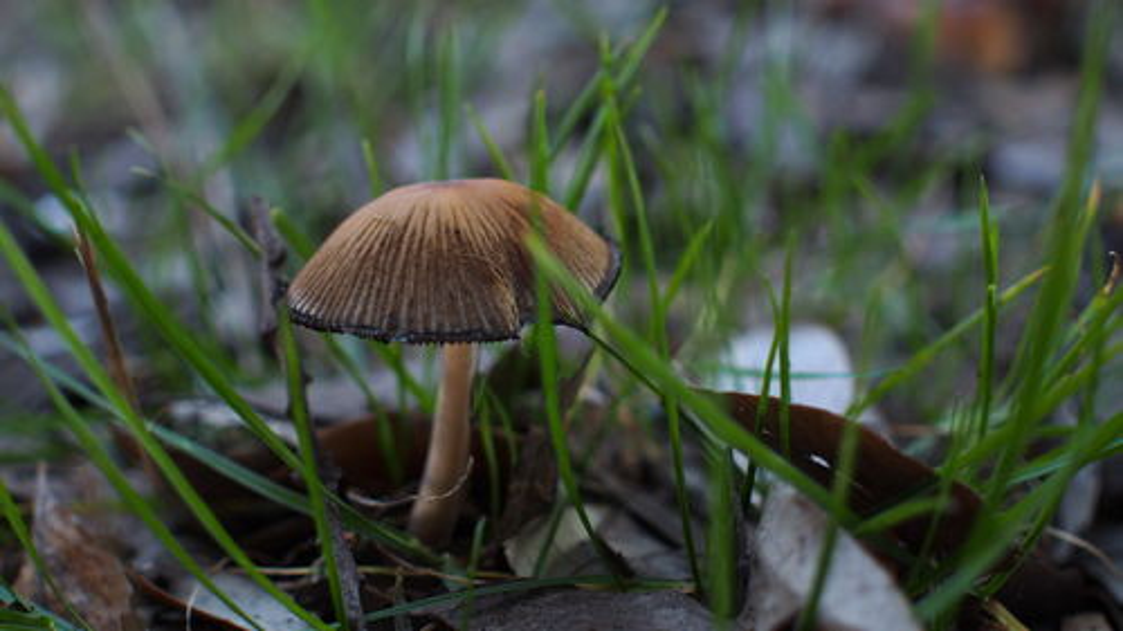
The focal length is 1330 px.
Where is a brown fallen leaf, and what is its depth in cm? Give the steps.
Pixel: (868, 470)
Edges: (701, 391), (969, 528)
Size in pixels = sqrt((969 - 701)^2 + (528 - 391)^2) = 301 px
Real size: about 2.6 cm
Depth = focal length * real size / size in pixels = 1330 * 2.6 / 301 = 11.5 cm
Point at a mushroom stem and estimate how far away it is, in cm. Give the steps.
Pixel: (445, 450)
Edges: (430, 544), (463, 344)
Size in pixels = sqrt((463 - 430)^2 + (544 - 344)^2) = 203 px
Real size: about 2.0 cm
Depth = focal length * real size / size in pixels = 1330 * 2.0 / 203 = 13.1 cm
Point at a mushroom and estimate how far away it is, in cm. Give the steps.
Pixel: (445, 297)
Edges: (409, 526), (486, 180)
Size in pixels = sqrt((486 - 409)^2 + (526 - 180)^2) = 354 px
Real size: about 3.2 cm
Depth = focal length * real size / size in pixels = 1330 * 3.2 / 354 = 12.0 cm
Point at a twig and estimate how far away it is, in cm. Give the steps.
Pixel: (113, 358)
Edges: (77, 227), (153, 486)
Size in pixels = sqrt((153 - 77)^2 + (486 - 227)^2) = 270 px
Real size: about 2.8 cm
Depth = focal length * real size / size in pixels = 1330 * 2.8 / 270 = 13.8 cm
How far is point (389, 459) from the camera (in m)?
0.145
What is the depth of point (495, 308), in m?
0.116
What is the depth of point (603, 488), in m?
0.147
